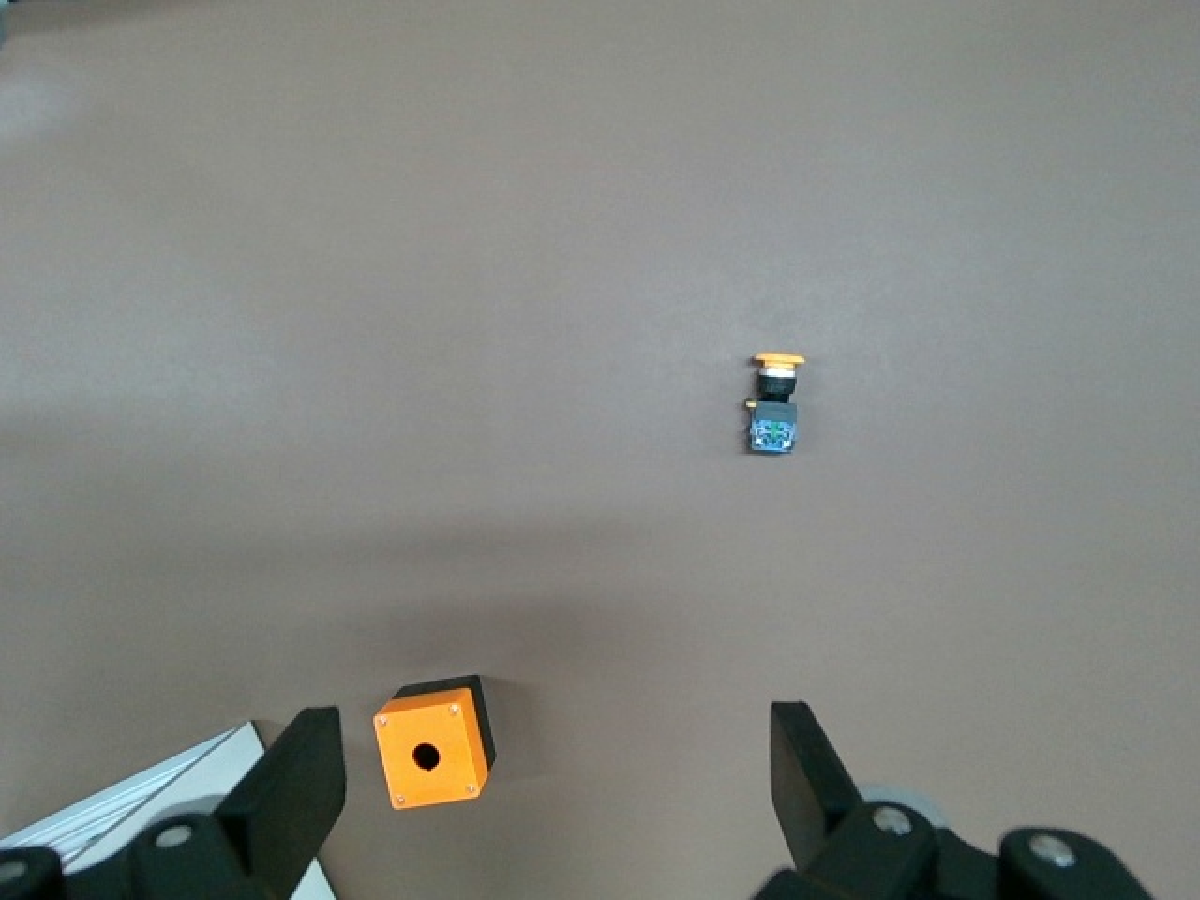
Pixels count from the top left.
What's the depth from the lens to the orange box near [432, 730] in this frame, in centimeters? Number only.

56.0

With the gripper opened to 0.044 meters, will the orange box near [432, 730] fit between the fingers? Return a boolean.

False

